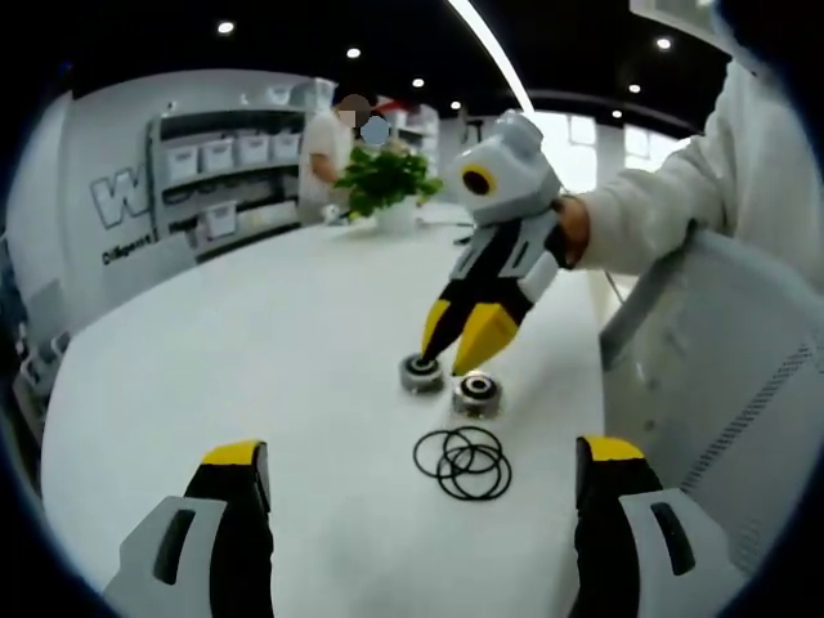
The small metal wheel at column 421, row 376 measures 36 mm across.
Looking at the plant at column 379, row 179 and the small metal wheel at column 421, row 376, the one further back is the plant.
